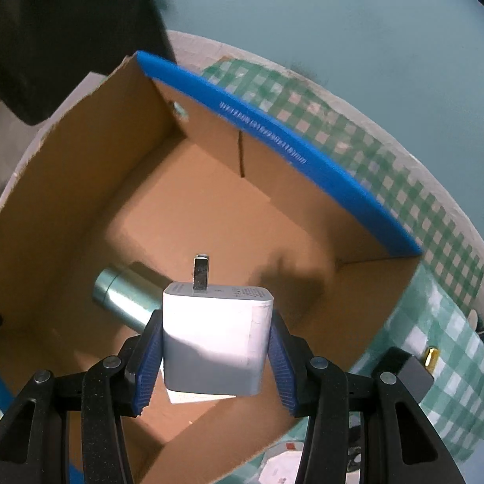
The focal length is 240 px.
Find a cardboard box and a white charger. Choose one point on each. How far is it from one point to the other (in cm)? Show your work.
Cardboard box: pixel (304, 166), depth ~ 12.4 cm
White charger: pixel (215, 335), depth ~ 9.9 cm
Difference across the image ~ 9.8 cm
Depth difference = 12.4 - 9.9 = 2.5 cm
Distance = sqrt(difference across the image**2 + depth difference**2) = sqrt(9.8**2 + 2.5**2) = 10.1 cm
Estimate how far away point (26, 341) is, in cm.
21.3
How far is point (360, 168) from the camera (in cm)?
52.4
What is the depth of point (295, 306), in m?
0.210
